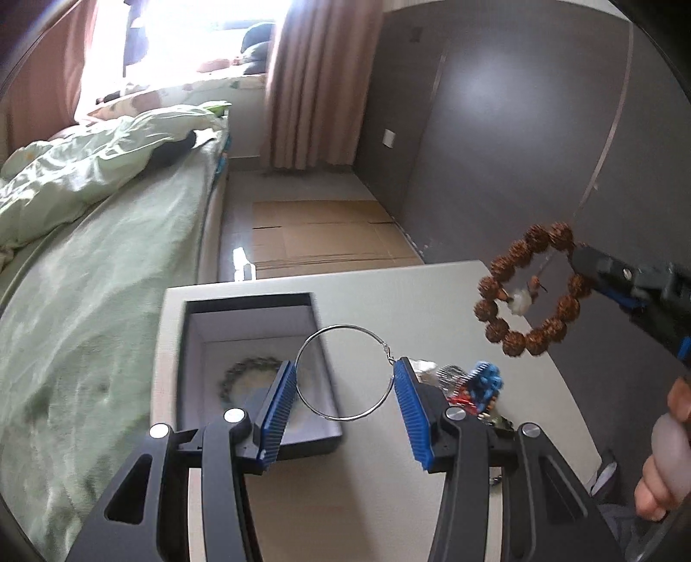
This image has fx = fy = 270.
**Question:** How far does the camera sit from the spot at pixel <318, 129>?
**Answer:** about 1318 mm

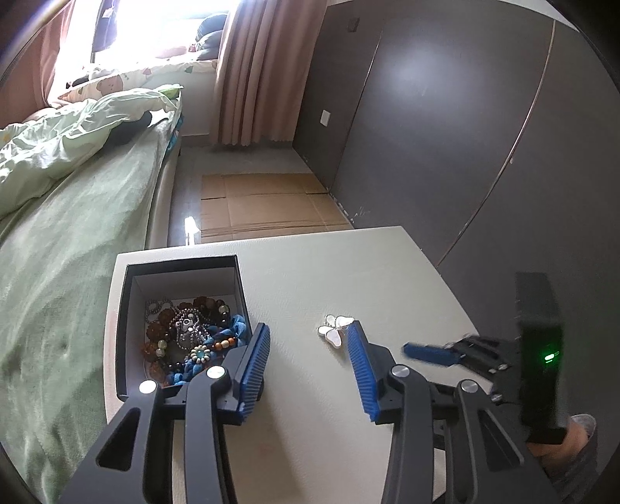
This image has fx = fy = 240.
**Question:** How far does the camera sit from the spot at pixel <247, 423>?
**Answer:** about 158 mm

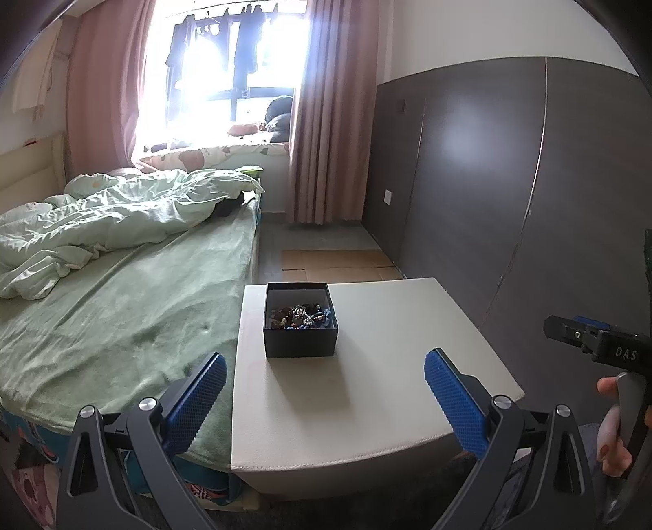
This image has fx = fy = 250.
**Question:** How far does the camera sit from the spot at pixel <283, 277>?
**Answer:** about 1331 mm

